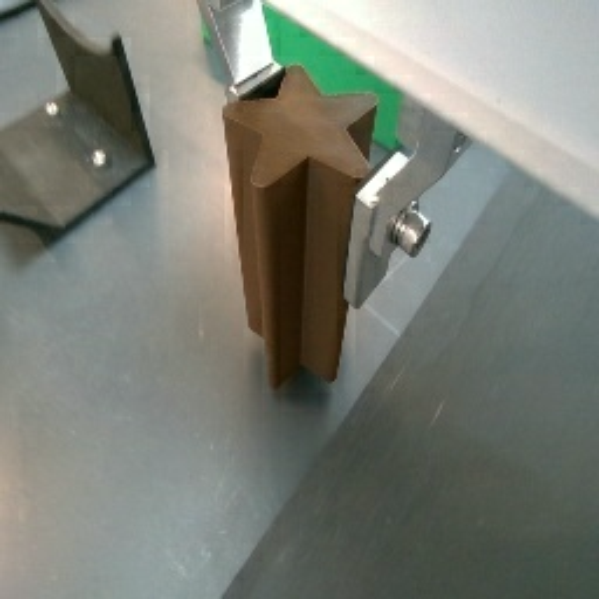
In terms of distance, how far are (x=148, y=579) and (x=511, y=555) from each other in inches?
5.57

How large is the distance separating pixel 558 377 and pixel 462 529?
0.166 feet

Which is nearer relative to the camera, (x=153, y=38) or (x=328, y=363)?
(x=328, y=363)

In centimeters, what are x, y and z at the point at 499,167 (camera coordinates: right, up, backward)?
(16.0, 7.7, -28.0)

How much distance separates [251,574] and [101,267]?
172 mm

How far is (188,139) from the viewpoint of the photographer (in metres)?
0.299

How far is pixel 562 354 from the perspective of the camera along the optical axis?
12.3 cm

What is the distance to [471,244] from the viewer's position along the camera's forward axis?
8.81 inches

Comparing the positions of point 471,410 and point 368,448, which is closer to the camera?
point 471,410

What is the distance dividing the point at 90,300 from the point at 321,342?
0.508 ft

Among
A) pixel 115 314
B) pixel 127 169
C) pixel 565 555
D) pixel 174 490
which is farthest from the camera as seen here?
pixel 127 169

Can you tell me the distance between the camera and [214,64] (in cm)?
35.3

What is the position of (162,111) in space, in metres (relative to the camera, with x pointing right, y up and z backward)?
(-0.114, 0.124, -0.318)

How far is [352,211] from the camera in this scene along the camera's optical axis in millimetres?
112

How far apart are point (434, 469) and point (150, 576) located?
0.407 ft

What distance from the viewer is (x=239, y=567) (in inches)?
6.24

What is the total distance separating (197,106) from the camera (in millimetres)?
321

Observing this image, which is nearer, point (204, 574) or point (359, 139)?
point (359, 139)

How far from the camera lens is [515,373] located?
5.15 inches

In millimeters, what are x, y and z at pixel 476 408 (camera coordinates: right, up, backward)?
(67, -30, -132)

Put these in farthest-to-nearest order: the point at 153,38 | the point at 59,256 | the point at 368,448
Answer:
the point at 153,38, the point at 59,256, the point at 368,448

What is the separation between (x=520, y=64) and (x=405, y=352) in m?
0.135

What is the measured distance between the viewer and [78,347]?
0.210 meters
